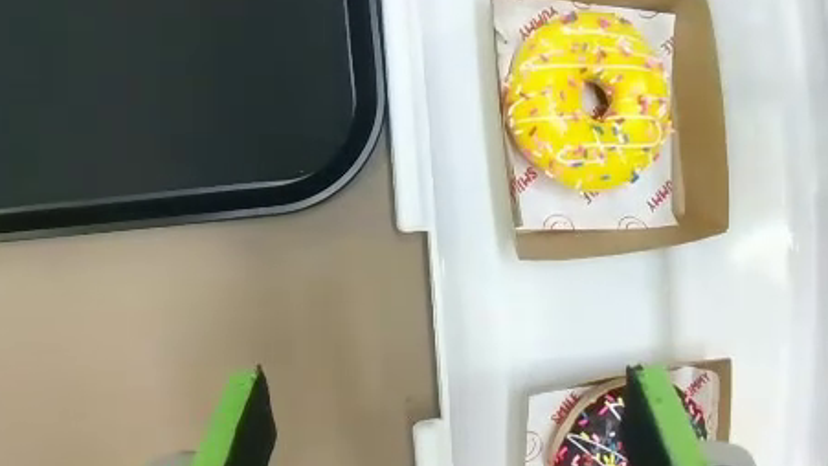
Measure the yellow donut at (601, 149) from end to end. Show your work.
Actual size ≈ 9.2 cm
Opposite edges: (586, 11), (586, 189)
Apparent size = 189 − 11 = 178 px
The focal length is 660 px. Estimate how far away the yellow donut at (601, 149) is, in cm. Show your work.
Depth = focal length × actual size ÷ apparent size = 660 × 9.2 ÷ 178 = 34.1 cm
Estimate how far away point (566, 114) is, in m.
0.314
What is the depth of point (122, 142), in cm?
31.7
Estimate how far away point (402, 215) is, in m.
0.316
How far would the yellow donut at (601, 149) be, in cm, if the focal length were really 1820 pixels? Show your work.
Depth = focal length × actual size ÷ apparent size = 1820 × 9.2 ÷ 178 = 94.1 cm
